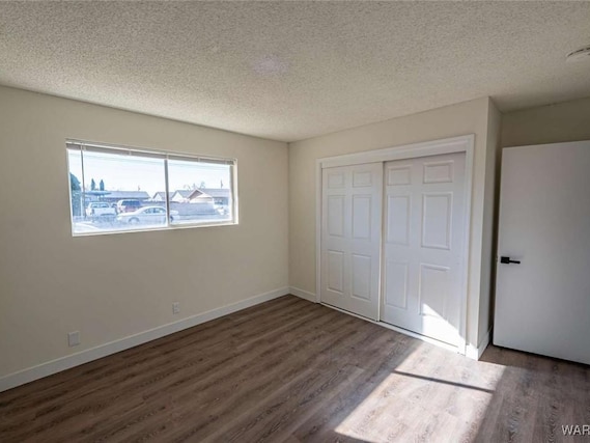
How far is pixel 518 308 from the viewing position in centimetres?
282

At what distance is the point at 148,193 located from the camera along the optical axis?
9.97 ft

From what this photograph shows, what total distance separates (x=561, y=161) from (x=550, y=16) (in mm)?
1666

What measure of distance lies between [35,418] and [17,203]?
164cm

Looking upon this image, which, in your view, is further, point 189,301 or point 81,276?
point 189,301

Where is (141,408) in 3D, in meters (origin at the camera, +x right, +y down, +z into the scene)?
(-1.15, 1.40, 2.06)

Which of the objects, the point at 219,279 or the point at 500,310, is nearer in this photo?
the point at 500,310

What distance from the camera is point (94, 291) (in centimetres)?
264

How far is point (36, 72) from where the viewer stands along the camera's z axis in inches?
76.1

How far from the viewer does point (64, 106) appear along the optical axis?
2414 millimetres

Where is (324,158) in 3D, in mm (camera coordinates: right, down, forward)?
(403, -889, 3928)

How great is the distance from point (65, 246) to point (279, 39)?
2509mm

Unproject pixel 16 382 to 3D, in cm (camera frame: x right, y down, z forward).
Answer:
(-231, 133, 225)

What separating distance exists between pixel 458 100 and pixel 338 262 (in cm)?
234

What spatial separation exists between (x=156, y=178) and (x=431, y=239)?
3.10 metres

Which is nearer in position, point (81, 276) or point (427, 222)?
point (81, 276)

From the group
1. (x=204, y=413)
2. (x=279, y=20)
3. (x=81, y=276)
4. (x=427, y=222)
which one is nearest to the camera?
(x=279, y=20)

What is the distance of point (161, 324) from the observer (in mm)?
3131

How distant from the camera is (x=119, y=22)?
1424 millimetres

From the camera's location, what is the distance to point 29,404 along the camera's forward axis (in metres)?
2.07

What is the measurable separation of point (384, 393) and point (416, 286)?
1.30 metres

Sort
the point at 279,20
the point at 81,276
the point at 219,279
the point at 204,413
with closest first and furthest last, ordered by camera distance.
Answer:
the point at 279,20, the point at 204,413, the point at 81,276, the point at 219,279

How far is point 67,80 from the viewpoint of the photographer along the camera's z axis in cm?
208
